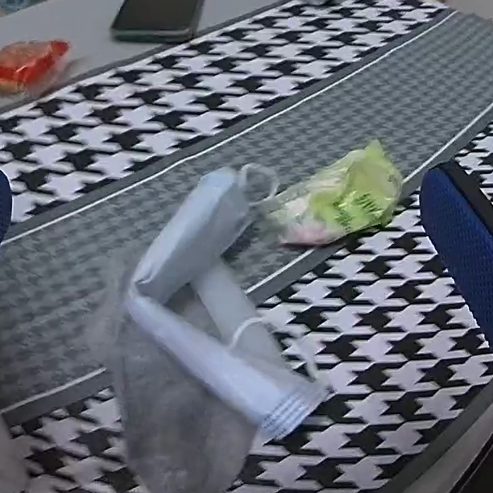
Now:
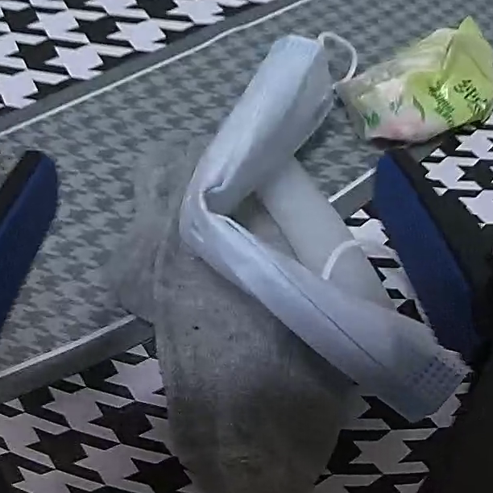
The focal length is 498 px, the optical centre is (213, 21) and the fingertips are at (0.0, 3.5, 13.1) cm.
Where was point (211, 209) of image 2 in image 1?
[144, 295]
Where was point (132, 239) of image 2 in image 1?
[101, 316]
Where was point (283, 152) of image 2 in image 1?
[206, 256]
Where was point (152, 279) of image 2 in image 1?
[112, 343]
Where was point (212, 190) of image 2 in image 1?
[141, 282]
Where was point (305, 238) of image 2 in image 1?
[222, 317]
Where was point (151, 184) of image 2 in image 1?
[116, 278]
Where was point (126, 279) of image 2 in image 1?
[97, 342]
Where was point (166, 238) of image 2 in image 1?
[122, 315]
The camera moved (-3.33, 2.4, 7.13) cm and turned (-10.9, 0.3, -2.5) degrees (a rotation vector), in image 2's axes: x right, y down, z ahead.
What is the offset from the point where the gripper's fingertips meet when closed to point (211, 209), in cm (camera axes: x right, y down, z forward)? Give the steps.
In image 1: (144, 295)
Lens distortion: too large to triangulate
Estimated depth ≈ 12.5 cm
Right of the camera ≈ -0.1 cm
Down from the camera ≈ 5.0 cm
Offset = (right, down, depth) - fingertips = (-0.1, 5.0, 12.5) - (0.0, 3.5, 13.1) = (-0.1, 1.5, -0.6) cm
Between the fingers? maybe
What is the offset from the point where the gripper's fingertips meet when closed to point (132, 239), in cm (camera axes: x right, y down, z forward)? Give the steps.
In image 1: (101, 316)
Lens distortion: too large to triangulate
Estimated depth ≈ 16.3 cm
Right of the camera ≈ -2.9 cm
Down from the camera ≈ 7.7 cm
Offset = (right, down, depth) - fingertips = (-2.9, 7.7, 16.3) - (0.0, 3.5, 13.1) = (-2.9, 4.2, 3.2) cm
Between the fingers? no
